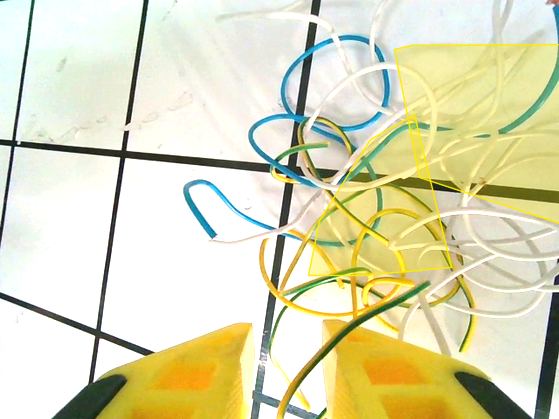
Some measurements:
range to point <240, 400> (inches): 2.7
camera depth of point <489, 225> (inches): 4.7
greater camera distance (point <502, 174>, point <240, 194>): point <240, 194>
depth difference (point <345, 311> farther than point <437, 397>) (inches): 3.1
